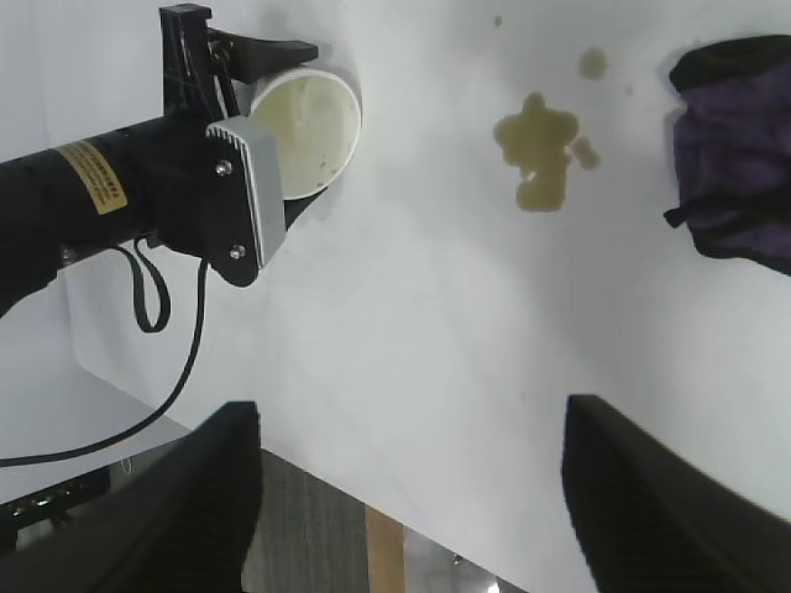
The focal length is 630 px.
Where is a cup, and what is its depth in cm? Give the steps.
Location: (310, 124)
Endpoints: (293, 70), (331, 183)
Apparent size = sqrt((331 - 293)^2 + (183 - 70)^2) = 119 px
Physical size ≈ 7.8 cm
Distance from the camera = focal length * physical size / apparent size = 630 * 7.8 / 119 = 41.3 cm
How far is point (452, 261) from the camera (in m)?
0.387
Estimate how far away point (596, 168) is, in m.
0.317
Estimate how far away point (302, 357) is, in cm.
50.3
